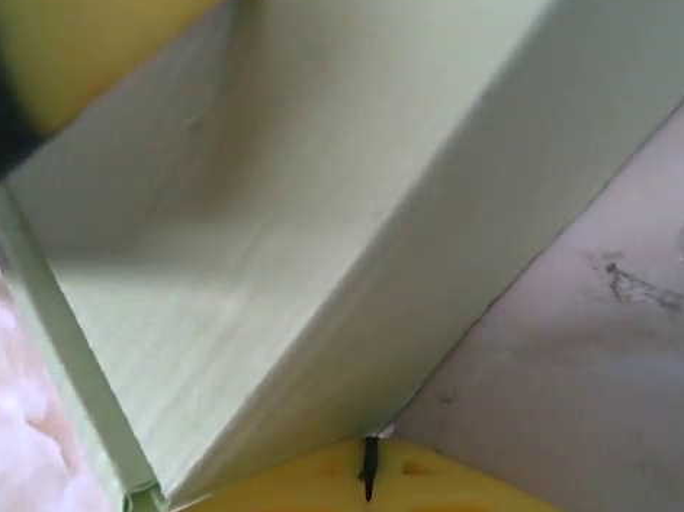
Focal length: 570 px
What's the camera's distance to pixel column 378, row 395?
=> Approx. 8.5 cm.
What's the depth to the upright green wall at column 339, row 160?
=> Approx. 5.7 cm.
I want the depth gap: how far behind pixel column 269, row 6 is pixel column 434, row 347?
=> Approx. 2.1 cm.
